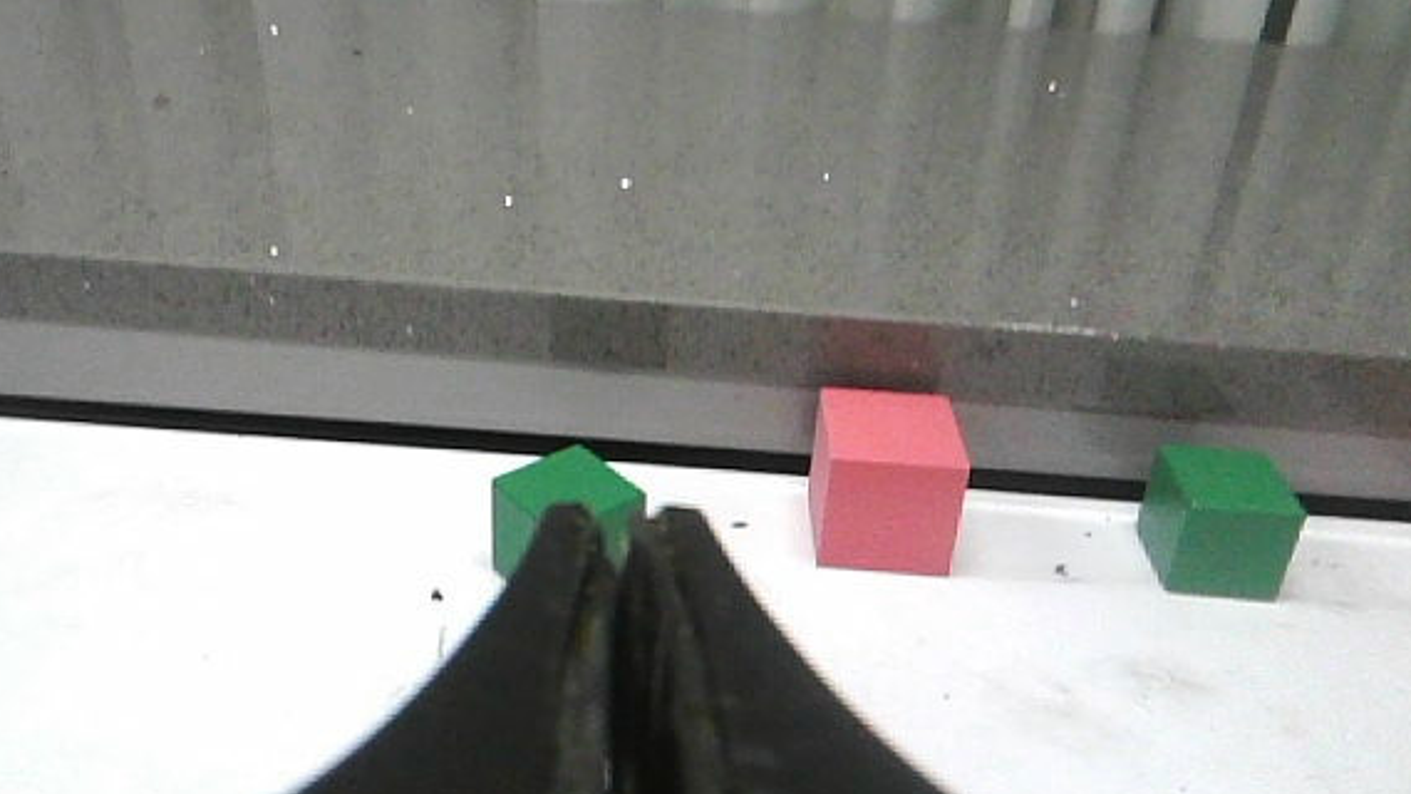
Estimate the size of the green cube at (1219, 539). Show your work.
Physical span ≈ 6.5 cm
Opposite edges: (1214, 593), (1229, 450)
Apparent span = √((1229 - 1214)² + (593 - 450)²) = 144 px
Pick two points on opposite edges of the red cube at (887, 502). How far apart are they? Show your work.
Physical span ≈ 8.1 cm
Opposite edges: (882, 570), (896, 392)
Apparent span = √((896 - 882)² + (570 - 392)²) = 179 px
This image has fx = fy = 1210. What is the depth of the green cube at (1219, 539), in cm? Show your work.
Distance from the camera = focal length × physical span / apparent span = 1210 × 6.5 / 144 = 54.6 cm
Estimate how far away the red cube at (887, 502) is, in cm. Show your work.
Distance from the camera = focal length × physical span / apparent span = 1210 × 8.1 / 179 = 54.8 cm
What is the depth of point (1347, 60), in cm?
108.6
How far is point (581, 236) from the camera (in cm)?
63.6
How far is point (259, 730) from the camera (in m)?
0.453
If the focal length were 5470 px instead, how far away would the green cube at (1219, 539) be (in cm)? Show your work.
Distance from the camera = focal length × physical span / apparent span = 5470 × 6.5 / 144 = 246.9 cm
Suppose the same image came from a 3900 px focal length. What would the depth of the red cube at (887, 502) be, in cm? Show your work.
Distance from the camera = focal length × physical span / apparent span = 3900 × 8.1 / 179 = 176.5 cm
